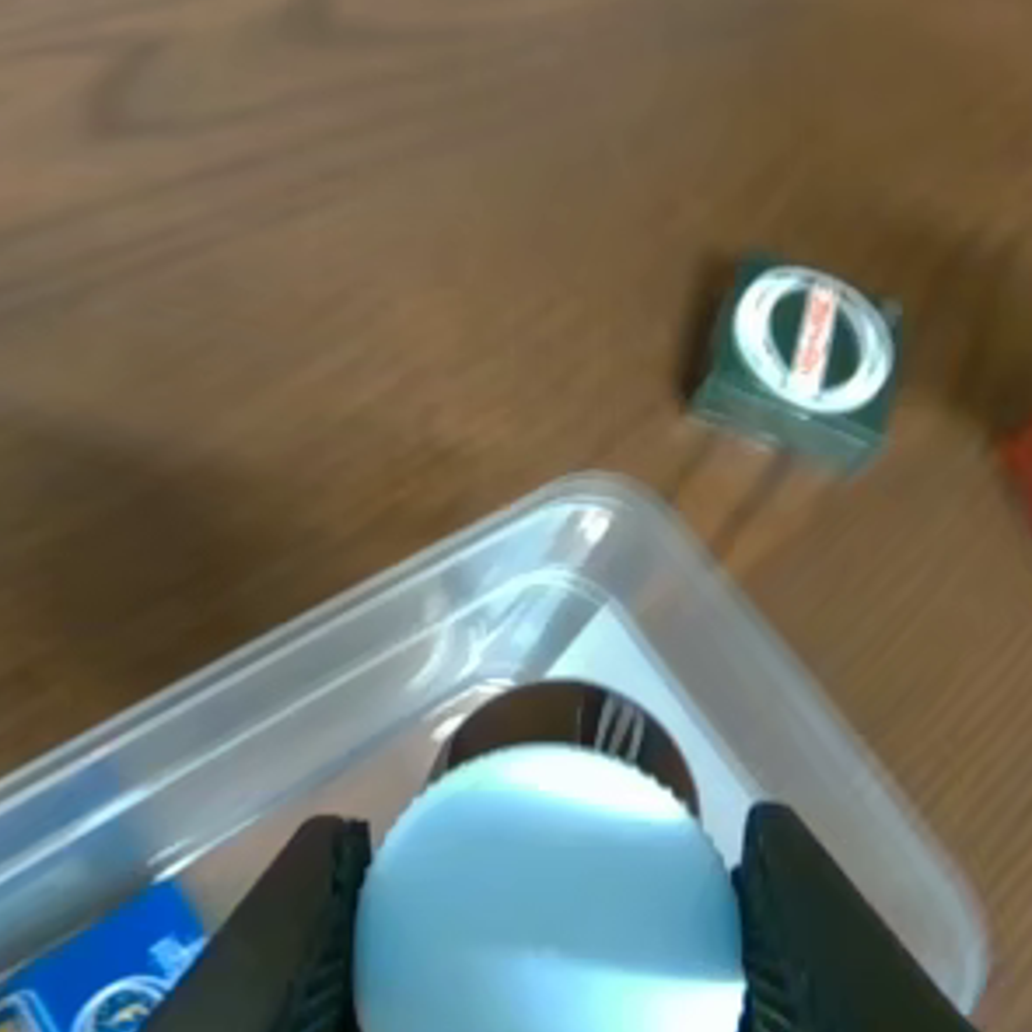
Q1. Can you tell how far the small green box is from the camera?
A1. 38.0 centimeters

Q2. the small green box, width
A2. 6.5 centimeters

